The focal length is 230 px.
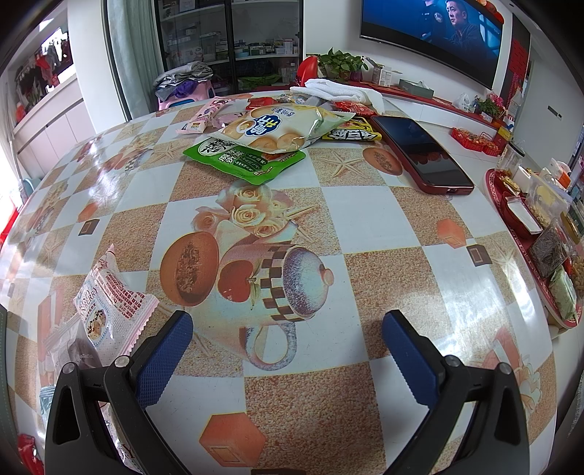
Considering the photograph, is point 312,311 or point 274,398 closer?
point 274,398

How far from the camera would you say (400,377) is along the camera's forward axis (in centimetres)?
9.0

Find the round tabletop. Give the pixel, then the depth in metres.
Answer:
(364, 219), 0.153 metres

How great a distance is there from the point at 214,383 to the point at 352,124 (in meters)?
0.277

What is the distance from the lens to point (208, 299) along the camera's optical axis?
0.118 metres

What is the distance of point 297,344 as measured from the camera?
10.4 centimetres

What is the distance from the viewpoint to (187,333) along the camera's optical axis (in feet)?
0.320

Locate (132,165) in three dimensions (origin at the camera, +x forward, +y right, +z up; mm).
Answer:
(210, -186, 100)

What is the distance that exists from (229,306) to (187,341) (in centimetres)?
3.0

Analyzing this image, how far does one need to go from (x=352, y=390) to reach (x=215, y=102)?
1.270 ft

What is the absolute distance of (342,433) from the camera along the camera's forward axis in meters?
0.076

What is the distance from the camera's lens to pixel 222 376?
94mm

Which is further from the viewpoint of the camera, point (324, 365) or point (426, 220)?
point (426, 220)

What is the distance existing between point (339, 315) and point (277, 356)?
0.039m

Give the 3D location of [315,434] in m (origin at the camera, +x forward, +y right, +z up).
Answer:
(0.077, 0.013, -0.085)

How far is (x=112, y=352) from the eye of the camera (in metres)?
0.089

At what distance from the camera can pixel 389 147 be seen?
22.1 cm

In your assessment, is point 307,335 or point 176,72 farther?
point 176,72

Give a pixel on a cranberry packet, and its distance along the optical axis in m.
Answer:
(110, 299), 0.105 m
